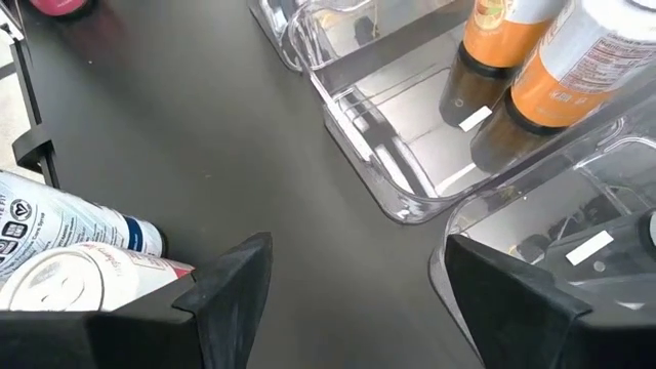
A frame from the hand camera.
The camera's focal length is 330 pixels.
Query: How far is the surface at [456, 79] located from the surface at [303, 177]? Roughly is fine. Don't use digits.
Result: One hundred seventy-nine millimetres
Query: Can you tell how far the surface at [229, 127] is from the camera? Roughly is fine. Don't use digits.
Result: Three hundred thirty-five millimetres
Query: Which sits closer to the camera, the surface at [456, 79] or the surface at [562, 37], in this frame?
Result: The surface at [562, 37]
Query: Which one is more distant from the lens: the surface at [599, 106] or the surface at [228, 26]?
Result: The surface at [228, 26]
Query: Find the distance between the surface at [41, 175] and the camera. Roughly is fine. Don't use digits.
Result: Three hundred forty-seven millimetres
